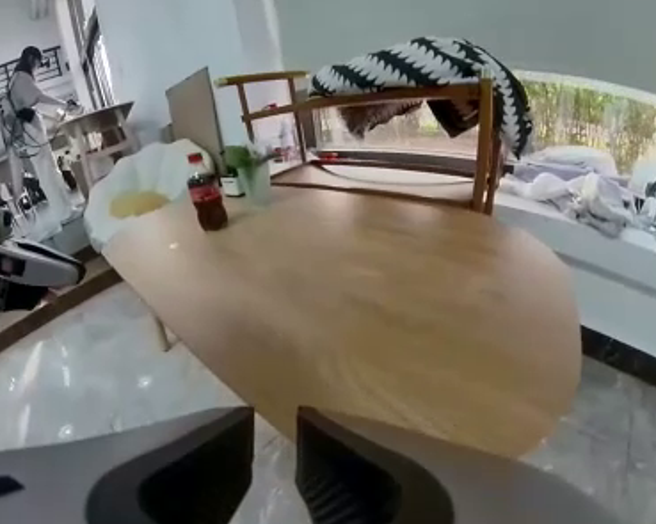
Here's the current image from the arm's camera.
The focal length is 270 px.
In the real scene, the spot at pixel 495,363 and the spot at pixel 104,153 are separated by 257.6 cm, point to point.
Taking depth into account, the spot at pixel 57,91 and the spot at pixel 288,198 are 686.5 cm apart.
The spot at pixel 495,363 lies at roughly 21.8 cm from the camera.
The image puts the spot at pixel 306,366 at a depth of 23.0 cm.
